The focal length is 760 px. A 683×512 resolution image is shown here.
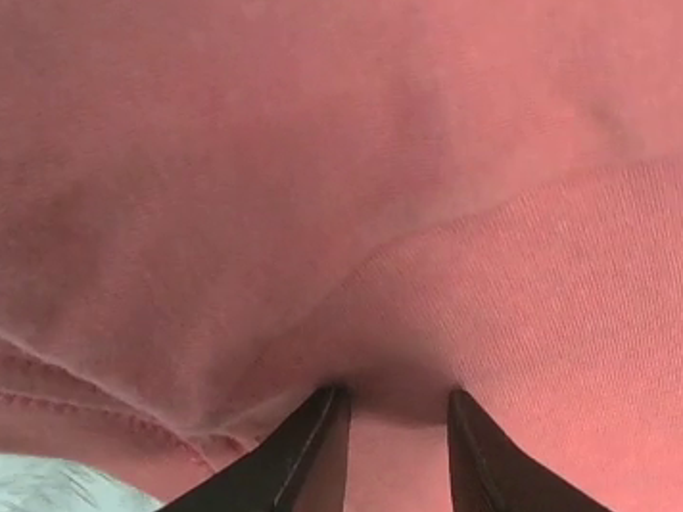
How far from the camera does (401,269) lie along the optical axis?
0.134 metres

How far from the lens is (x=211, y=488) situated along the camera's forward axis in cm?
9.3

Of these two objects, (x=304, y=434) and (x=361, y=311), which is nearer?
(x=304, y=434)

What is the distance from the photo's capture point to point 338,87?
118 mm

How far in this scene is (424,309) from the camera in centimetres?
13.7

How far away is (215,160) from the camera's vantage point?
0.122m

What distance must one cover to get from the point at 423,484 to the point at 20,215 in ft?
0.306

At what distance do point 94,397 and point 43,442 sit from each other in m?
0.015

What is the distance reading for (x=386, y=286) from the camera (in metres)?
0.135

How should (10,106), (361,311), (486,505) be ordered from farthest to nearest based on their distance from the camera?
(361,311) → (10,106) → (486,505)

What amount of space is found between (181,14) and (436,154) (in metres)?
0.044

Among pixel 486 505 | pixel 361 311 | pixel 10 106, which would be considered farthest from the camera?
pixel 361 311

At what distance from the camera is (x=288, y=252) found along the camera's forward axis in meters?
0.130

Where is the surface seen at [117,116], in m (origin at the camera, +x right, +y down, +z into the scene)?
(-0.033, -0.021, 0.117)

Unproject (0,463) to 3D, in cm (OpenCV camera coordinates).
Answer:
(-6.7, 4.1, 15.1)

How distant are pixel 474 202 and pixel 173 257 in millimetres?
51

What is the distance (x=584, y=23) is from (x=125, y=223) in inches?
3.06

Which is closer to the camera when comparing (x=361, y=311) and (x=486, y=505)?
(x=486, y=505)

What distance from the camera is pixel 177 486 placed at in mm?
151

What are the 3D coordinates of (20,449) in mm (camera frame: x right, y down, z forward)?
(-60, 36, 142)

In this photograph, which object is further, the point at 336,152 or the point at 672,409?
the point at 672,409

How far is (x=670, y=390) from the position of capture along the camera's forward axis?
0.481 ft

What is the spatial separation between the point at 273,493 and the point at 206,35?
0.066m
